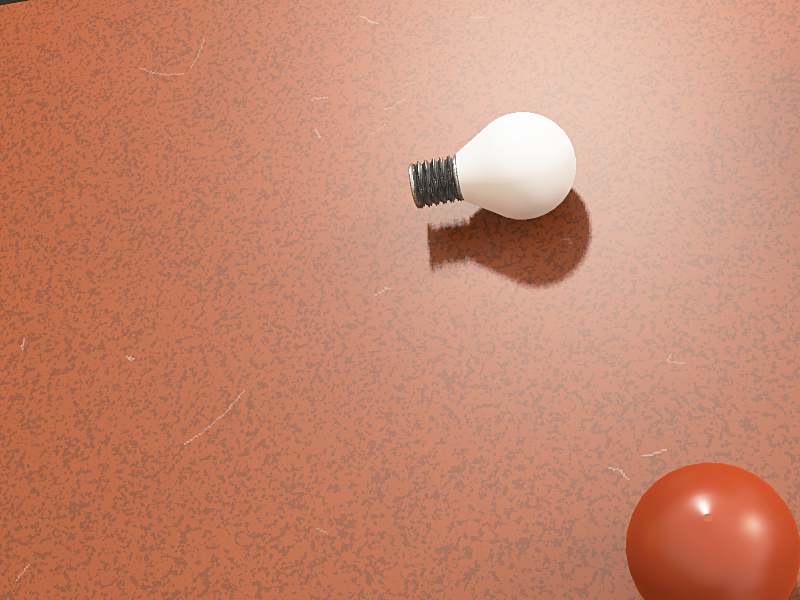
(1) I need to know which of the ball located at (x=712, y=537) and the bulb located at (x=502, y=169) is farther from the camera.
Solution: The bulb.
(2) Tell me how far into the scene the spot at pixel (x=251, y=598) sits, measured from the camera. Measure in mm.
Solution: 370mm.
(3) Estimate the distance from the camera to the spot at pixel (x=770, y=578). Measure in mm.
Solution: 310mm.
